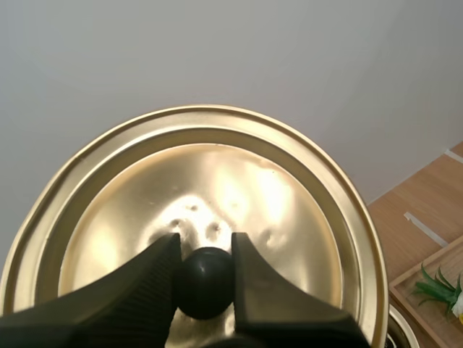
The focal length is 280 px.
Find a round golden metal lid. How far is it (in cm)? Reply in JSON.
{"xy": [205, 173], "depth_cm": 14.6}
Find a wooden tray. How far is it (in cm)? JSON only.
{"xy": [444, 330], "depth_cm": 40.9}
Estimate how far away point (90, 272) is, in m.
0.133
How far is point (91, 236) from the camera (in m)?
0.137
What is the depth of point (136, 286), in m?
0.077
